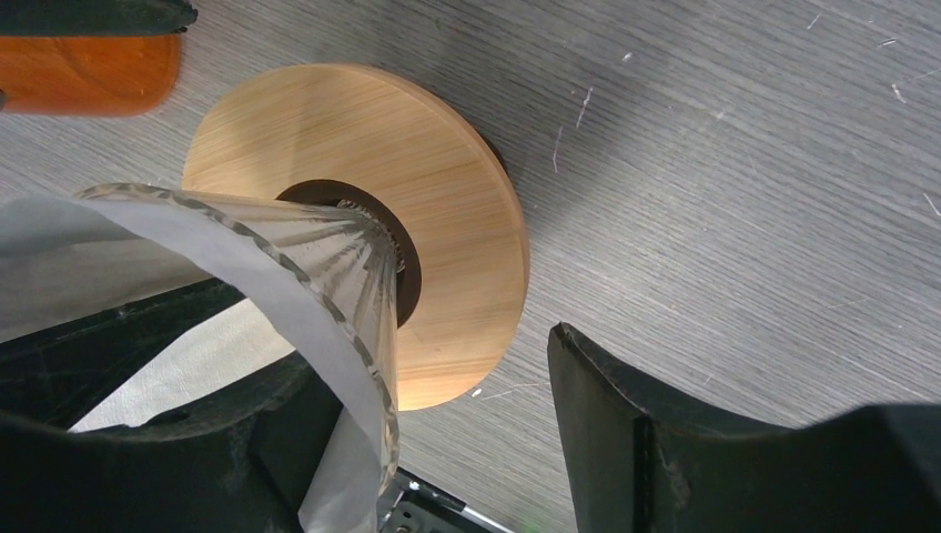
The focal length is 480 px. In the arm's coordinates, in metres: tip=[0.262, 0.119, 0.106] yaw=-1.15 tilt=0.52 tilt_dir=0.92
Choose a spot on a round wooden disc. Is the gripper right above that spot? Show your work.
Round wooden disc: pixel (337, 122)
Spot straight below the gripper: (454, 330)
Offset right in the image ~ -0.033 m
Offset up in the image ~ 0.062 m
Image right, in the arm's axes = (cos(yaw), sin(yaw)) = (cos(-1.15), sin(-1.15)) = (0.408, -0.913)
Image up, in the arm's axes = (-sin(yaw), cos(yaw)) = (0.913, 0.408)
Move = offset right * image right + offset up * image up = -0.033 * (0.408, -0.913) + 0.062 * (0.913, 0.408) = (0.043, 0.055) m
Target = tip + move = (0.262, 0.119) + (0.043, 0.055) = (0.305, 0.174) m
Length of the move = sqrt(0.043**2 + 0.055**2) = 0.070 m
Lined up (within 0.02 m)? 0.070 >= 0.02, so no
